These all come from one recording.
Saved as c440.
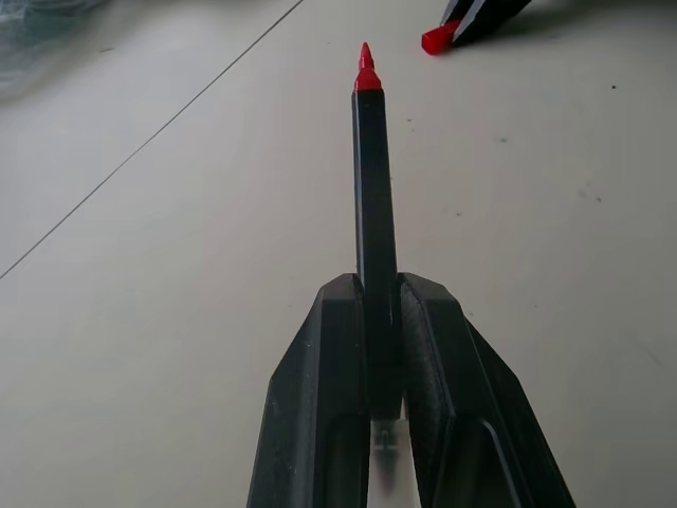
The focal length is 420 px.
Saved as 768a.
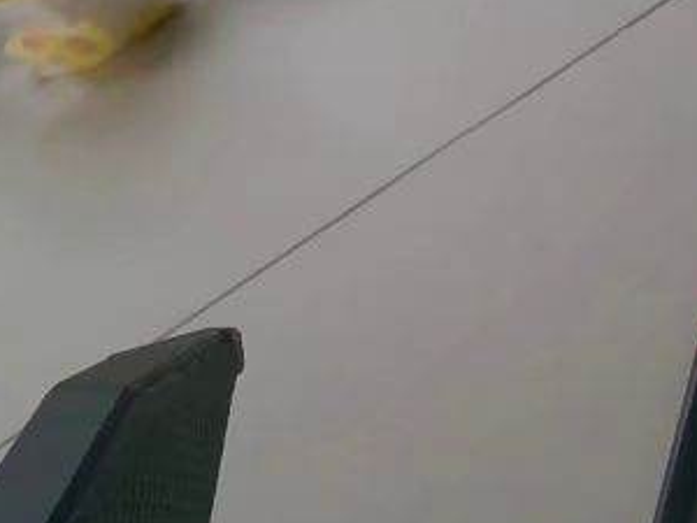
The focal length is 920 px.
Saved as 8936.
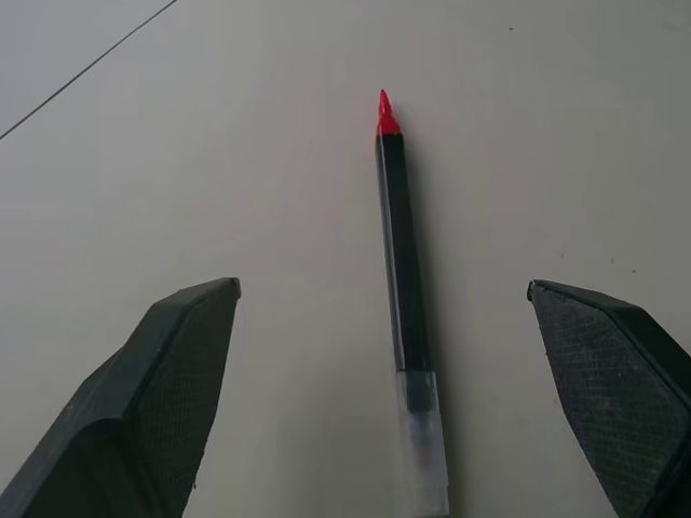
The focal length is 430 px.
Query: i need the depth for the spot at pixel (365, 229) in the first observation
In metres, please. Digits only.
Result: 0.099
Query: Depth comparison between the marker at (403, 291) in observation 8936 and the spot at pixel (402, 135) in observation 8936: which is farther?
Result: spot at pixel (402, 135) in observation 8936
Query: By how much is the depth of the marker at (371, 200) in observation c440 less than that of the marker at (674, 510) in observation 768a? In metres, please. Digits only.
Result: 0.107
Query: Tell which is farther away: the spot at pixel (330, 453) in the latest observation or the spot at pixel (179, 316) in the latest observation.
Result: spot at pixel (330, 453) in the latest observation
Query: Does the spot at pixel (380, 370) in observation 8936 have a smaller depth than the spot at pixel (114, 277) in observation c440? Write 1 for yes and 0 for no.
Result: 1
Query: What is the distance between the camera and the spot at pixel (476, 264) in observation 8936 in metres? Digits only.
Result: 0.138
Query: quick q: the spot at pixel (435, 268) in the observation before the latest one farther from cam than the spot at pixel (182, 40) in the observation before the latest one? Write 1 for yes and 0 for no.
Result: 0
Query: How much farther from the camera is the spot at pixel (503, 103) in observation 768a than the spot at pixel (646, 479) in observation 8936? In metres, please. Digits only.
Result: 0.265
